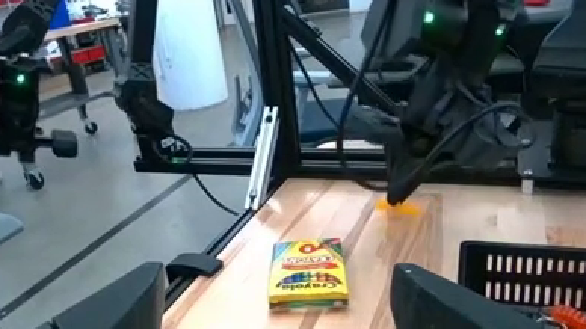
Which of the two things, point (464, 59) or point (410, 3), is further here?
point (464, 59)

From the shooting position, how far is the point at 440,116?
1.578ft

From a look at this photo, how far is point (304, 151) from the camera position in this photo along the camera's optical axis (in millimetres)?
755

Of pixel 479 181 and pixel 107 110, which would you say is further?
pixel 107 110

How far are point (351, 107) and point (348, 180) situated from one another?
22.7 centimetres

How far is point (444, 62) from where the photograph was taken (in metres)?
0.468

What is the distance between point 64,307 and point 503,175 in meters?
1.828

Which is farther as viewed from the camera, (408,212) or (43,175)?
(43,175)

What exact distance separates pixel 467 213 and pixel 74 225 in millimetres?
2512

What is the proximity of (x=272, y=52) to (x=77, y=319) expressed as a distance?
621 mm

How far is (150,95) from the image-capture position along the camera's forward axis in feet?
2.553

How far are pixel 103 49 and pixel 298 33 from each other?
4.573 m

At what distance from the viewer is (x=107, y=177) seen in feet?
10.889

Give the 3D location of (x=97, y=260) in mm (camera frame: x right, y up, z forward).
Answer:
(-938, -459, 2232)

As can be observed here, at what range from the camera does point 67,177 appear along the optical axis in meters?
3.408

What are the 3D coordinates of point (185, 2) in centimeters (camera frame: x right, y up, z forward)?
(-89.5, 133.3, 403.8)

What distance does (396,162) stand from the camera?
51.9 cm

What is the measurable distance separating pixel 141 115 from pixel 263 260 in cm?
38.4

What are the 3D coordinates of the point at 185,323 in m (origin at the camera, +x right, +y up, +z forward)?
(-0.098, -0.145, 0.430)

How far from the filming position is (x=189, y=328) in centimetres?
42.2

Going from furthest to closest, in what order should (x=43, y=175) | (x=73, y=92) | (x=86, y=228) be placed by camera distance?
1. (x=73, y=92)
2. (x=43, y=175)
3. (x=86, y=228)

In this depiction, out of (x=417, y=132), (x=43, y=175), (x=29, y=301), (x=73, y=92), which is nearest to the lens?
(x=417, y=132)

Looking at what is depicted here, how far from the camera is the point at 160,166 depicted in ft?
2.666
